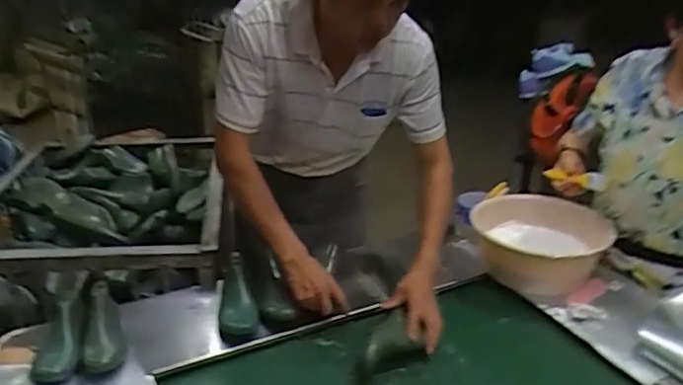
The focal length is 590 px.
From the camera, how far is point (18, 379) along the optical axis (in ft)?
3.16

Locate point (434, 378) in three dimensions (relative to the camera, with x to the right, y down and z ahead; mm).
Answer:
(171, 342, 1083)

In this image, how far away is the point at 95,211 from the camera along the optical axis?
55.46 inches

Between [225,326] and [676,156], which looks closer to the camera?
[225,326]

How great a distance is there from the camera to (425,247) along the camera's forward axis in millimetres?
1209

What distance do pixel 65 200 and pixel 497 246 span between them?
108.0 centimetres

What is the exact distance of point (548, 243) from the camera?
149.8 centimetres

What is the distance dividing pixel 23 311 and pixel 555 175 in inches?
48.63

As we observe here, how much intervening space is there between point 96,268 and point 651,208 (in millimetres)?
1264

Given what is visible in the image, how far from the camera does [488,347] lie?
116.1cm

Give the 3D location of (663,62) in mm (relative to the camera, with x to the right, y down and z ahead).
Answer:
(783, -315, 1431)

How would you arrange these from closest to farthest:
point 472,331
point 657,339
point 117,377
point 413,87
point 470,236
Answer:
1. point 117,377
2. point 657,339
3. point 472,331
4. point 413,87
5. point 470,236

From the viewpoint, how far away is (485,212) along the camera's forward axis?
1527 mm

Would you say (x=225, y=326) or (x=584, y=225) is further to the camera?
(x=584, y=225)

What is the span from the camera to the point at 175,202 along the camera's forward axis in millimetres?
1638

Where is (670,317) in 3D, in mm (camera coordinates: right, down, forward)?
(682, 259, 1220)

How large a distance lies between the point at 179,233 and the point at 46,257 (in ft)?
1.30

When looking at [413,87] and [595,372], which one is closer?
[595,372]

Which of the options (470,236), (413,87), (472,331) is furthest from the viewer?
(470,236)

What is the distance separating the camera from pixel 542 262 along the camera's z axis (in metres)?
1.38

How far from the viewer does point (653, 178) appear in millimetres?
1383

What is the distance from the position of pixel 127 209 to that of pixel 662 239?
1.31 m

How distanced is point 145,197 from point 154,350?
23.62 inches
